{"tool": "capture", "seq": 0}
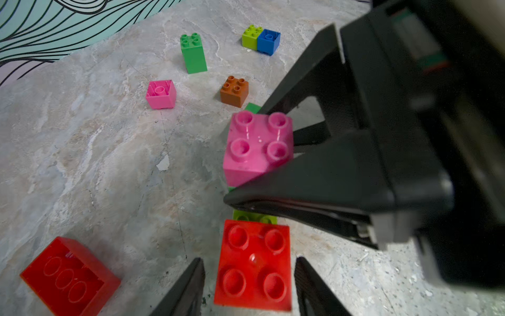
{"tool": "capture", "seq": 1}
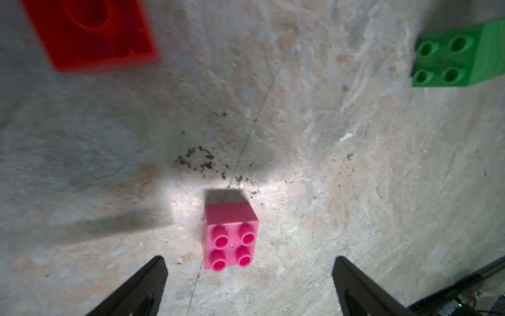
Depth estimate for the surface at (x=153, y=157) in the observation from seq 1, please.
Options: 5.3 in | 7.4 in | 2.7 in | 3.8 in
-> 3.8 in
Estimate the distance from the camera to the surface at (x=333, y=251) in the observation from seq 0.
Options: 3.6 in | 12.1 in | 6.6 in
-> 6.6 in
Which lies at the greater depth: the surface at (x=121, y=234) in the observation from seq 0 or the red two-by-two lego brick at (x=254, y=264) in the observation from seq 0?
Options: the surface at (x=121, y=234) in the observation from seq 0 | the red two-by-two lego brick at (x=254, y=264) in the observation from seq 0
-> the surface at (x=121, y=234) in the observation from seq 0
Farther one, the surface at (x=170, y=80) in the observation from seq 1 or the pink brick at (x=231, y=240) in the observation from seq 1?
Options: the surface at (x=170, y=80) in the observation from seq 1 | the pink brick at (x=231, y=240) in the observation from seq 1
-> the pink brick at (x=231, y=240) in the observation from seq 1
